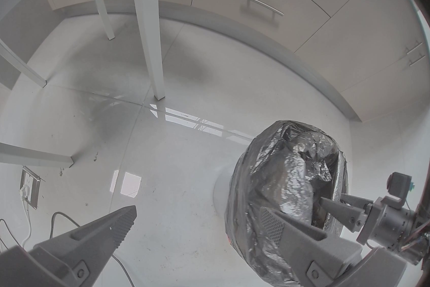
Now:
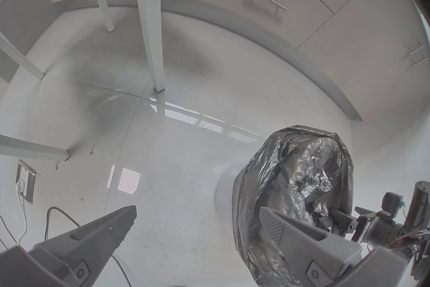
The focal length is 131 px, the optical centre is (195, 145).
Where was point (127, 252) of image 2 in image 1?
[130, 255]
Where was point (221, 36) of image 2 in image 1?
[219, 42]
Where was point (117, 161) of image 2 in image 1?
[120, 167]
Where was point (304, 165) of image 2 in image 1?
moved
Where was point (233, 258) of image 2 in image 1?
[234, 260]
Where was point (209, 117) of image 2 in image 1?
[208, 123]
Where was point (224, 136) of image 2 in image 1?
[224, 139]
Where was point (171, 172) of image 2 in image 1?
[172, 176]
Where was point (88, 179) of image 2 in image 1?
[92, 184]
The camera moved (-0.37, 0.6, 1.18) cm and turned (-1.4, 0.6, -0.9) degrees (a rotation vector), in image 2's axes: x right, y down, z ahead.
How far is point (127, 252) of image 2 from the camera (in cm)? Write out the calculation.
Match in image 1: (130, 255)
Lens distortion: too large to triangulate
Depth by eye ≈ 26.8 cm
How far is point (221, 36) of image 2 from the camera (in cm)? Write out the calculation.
Match in image 1: (219, 42)
Lens distortion: too large to triangulate
Depth by eye ≈ 44.2 cm
